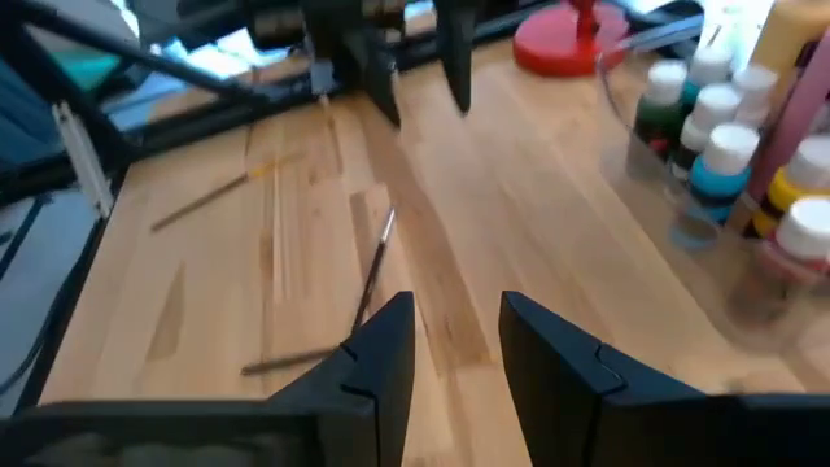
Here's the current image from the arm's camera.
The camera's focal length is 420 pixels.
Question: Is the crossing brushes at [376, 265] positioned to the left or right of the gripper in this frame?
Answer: left

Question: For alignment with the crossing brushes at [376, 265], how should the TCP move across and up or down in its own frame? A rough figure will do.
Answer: left: 5 cm, down: 11 cm

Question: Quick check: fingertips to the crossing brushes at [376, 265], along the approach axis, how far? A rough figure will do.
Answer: 26 cm

